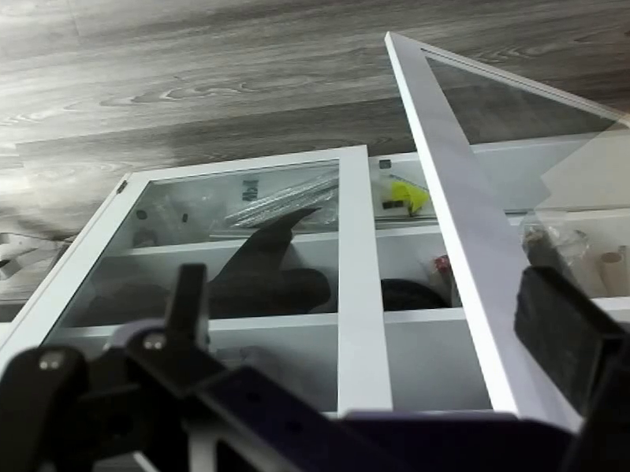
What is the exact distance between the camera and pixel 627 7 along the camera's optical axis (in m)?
1.321

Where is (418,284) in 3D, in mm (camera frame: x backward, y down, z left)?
(-1180, 96, -202)

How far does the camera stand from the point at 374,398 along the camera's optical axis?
68.7cm

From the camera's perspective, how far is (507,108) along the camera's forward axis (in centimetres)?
144.6

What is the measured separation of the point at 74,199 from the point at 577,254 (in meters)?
1.289

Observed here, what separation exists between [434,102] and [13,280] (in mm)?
1504

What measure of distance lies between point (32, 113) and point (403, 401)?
47.52 inches

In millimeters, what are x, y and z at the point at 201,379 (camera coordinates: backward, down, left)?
(-98, 25, 19)

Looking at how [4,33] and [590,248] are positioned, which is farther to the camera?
[4,33]

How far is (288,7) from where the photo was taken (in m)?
1.334

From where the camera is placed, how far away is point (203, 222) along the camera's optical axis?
57.22 inches

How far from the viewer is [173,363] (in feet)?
0.350

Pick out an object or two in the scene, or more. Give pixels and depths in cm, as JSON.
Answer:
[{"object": "door", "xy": [462, 179], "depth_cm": 62.8}]

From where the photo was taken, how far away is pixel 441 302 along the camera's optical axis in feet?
3.744

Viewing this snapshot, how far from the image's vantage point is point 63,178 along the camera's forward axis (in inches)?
62.54

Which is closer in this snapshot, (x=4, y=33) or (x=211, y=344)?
(x=211, y=344)

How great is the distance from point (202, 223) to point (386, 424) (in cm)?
139.1

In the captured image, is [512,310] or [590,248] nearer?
[512,310]
